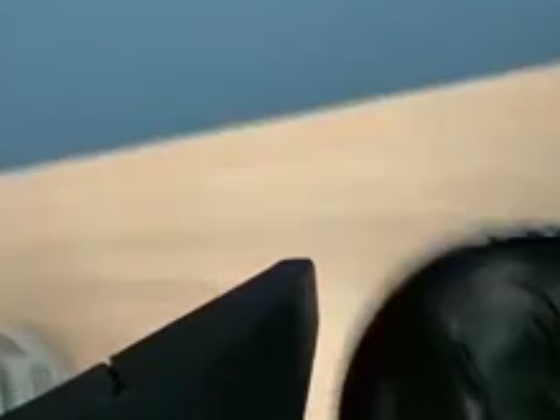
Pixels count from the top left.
Input: How much distance separates the camera from the spot at pixel x=525, y=8? Answer in a sentence.
Output: Its depth is about 31.5 centimetres.
Input: How much deeper does the spot at pixel x=342, y=52 sit in the image than the spot at pixel x=510, y=80? Answer in a sentence.
Output: Depth difference is 4.6 centimetres.
Input: whether the spot at pixel x=294, y=334 is farther from the viewer than the spot at pixel x=530, y=176
Return a boolean.
Output: False
Input: How much distance lies between the spot at pixel x=314, y=388 and the spot at pixel x=525, y=8, point to point? Tell me briefly.
Output: Around 16.7 centimetres.
Input: How far from the camera would you say the spot at pixel x=332, y=220 is? Tell me briefly.
Output: Around 30.6 centimetres.
Input: Checking: how far is the spot at pixel x=342, y=52 from the spot at pixel x=332, y=220? Answer in a sentence.
Output: It comes to 7.4 centimetres.
Input: I want to know how far the spot at pixel x=314, y=388 is from the camera. Tell me briefly.
Output: 30.3 centimetres.
Input: How far is the spot at pixel x=294, y=334 away from the spot at pixel x=530, y=176? Answer in a sentence.
Output: I'd say 20.9 centimetres.
